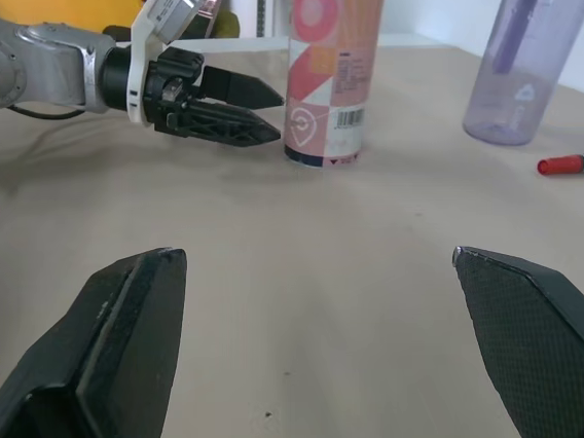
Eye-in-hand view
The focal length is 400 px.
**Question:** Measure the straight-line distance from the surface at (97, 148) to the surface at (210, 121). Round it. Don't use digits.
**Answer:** four inches

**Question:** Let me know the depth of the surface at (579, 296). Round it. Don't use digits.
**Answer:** three inches

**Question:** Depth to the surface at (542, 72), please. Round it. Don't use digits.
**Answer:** fourteen inches

